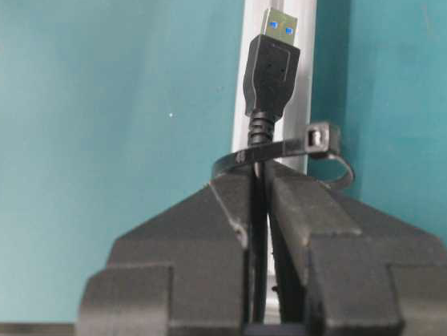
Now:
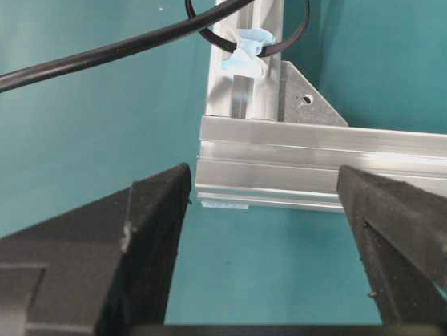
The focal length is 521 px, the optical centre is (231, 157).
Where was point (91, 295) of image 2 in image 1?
on the gripper
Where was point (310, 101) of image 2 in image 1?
hidden
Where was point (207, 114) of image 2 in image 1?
hidden
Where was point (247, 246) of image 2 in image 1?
out of view
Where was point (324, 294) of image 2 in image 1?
out of view
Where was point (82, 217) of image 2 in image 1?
on the gripper
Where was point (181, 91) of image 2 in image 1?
hidden
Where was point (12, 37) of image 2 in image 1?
[6, 147]
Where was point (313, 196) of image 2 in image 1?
out of view
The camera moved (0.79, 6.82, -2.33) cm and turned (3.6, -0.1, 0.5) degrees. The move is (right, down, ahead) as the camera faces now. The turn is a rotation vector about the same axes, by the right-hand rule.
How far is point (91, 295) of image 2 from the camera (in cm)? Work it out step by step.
Same point in image 1: it moves with the camera, so can't triangulate
Depth ≈ 7.2 cm
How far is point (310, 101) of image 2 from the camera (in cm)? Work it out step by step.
Same point in image 1: hidden, so can't triangulate
Depth ≈ 21.5 cm
